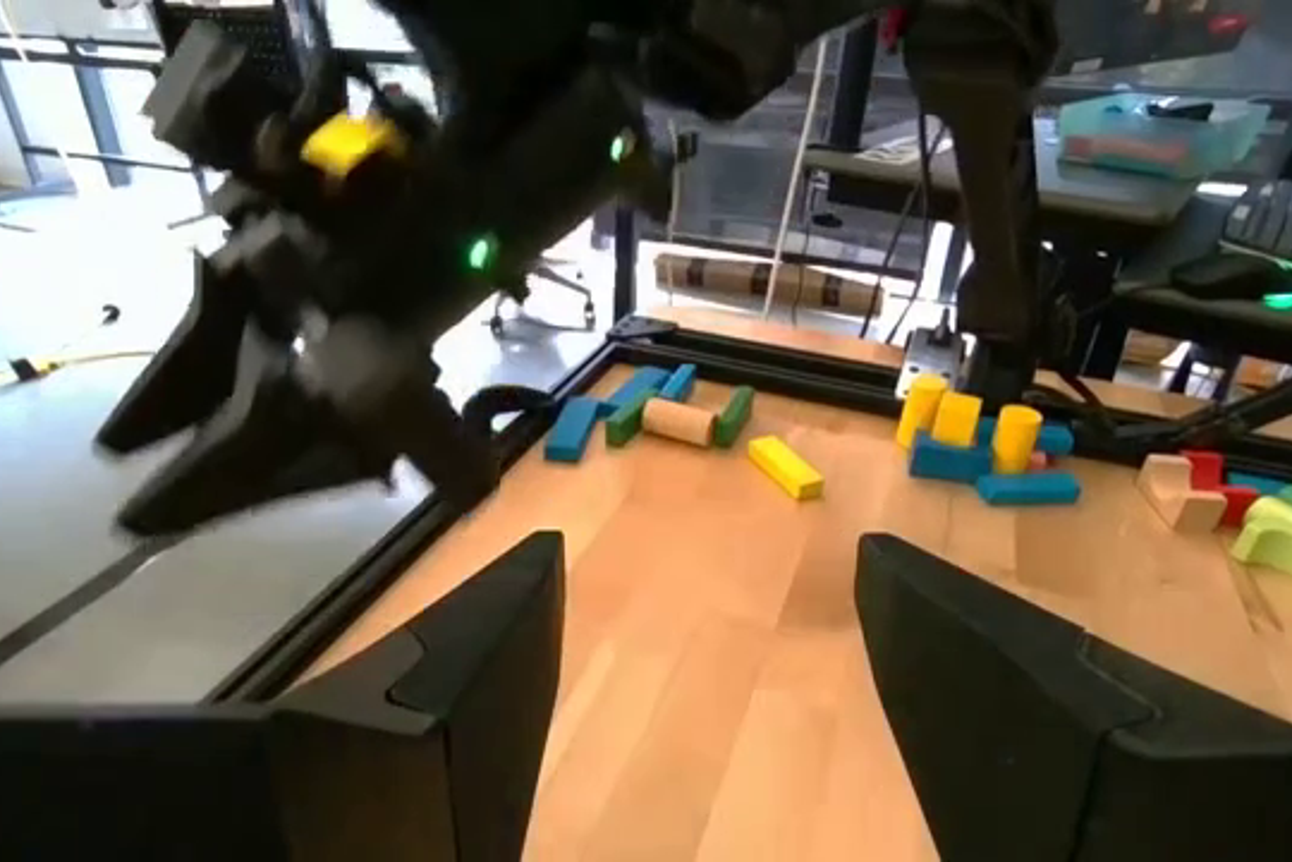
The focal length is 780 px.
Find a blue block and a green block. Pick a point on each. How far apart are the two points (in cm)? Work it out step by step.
Blue block: pixel (1032, 489), depth ≈ 58.7 cm
Green block: pixel (740, 408), depth ≈ 67.7 cm
Difference in the image plane ≈ 21.9 cm
Depth difference = 67.7 - 58.7 = 9.0 cm
Distance = √(difference in the image plane² + depth difference²) = √(21.9² + 9.0²) = 23.7 cm
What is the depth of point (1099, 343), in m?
0.906
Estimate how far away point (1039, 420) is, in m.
0.592
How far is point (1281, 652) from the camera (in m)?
0.464
